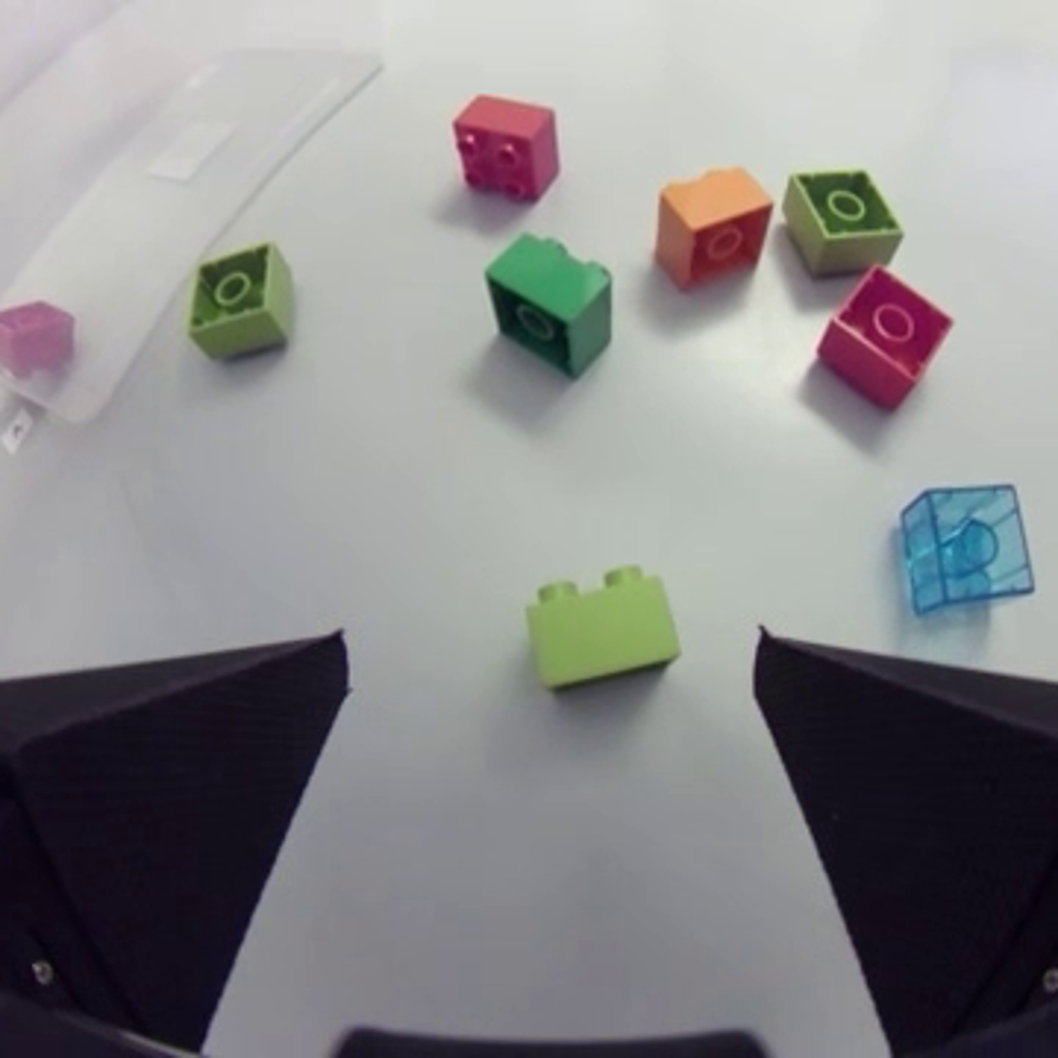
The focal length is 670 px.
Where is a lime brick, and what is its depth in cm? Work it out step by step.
Position in the image: (603, 627)
Edges: (530, 643), (670, 609)
Size in the image = sqrt((670 - 530)^2 + (643 - 609)^2) = 144 px
True size ≈ 3.2 cm
Depth = focal length * true size / size in the image = 670 * 3.2 / 144 = 14.9 cm
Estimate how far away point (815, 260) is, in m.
0.204
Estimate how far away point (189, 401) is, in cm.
21.3
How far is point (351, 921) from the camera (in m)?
0.149
